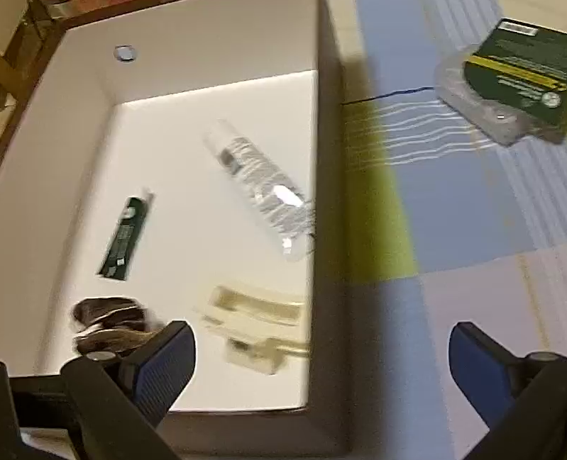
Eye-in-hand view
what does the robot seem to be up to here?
It looks like it's moving small items into or out of an open box.
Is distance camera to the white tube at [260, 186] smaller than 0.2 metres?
no
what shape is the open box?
rectangular
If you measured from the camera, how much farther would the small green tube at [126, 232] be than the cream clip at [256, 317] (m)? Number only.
0.07
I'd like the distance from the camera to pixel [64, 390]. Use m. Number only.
0.09
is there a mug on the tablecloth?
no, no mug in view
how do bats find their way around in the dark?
Many bats use echolocation, making calls and listening for the echoes.
